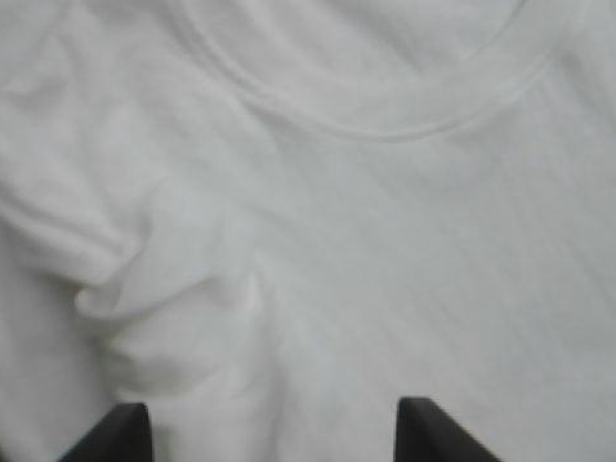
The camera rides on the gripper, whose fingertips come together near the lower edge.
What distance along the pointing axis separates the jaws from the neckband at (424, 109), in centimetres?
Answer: approximately 16.8 cm
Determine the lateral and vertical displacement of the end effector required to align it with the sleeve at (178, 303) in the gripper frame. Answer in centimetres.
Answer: left 3.6 cm and down 2.7 cm
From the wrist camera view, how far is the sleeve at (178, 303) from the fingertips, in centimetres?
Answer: approximately 13.9 cm
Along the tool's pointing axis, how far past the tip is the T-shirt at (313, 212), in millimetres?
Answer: approximately 149 mm
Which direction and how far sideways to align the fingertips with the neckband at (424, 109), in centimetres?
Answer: right 6.4 cm
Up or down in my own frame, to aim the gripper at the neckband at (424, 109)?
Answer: up
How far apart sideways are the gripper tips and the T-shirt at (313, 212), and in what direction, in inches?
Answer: right 0.7 in
